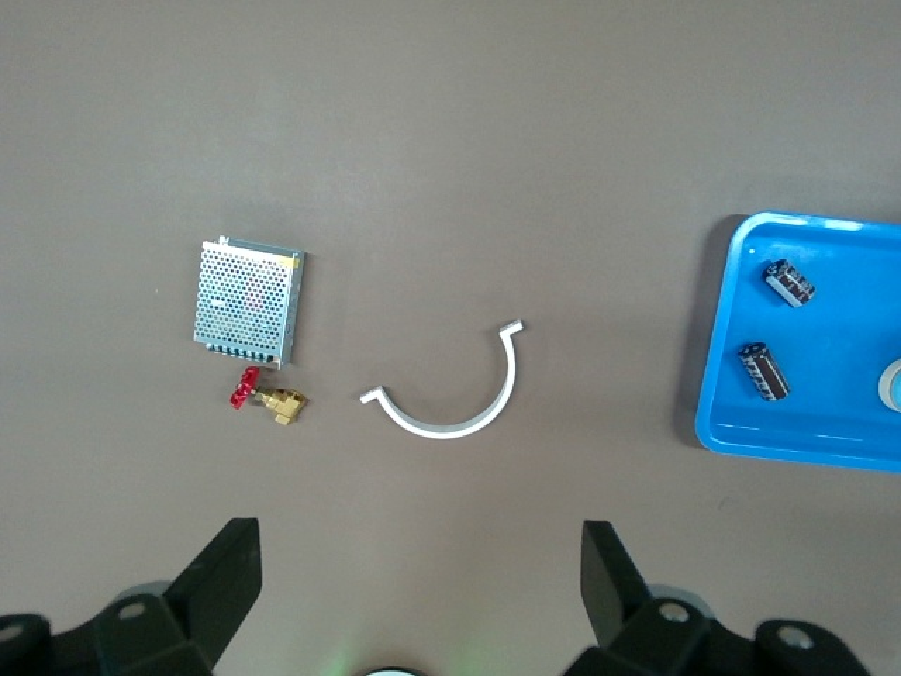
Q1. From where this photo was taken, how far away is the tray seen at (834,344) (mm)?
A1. 603 millimetres

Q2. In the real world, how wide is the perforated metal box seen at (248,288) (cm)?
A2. 10.6 centimetres

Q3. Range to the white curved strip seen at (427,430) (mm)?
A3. 620 millimetres

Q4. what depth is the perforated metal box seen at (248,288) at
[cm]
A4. 58.1 centimetres

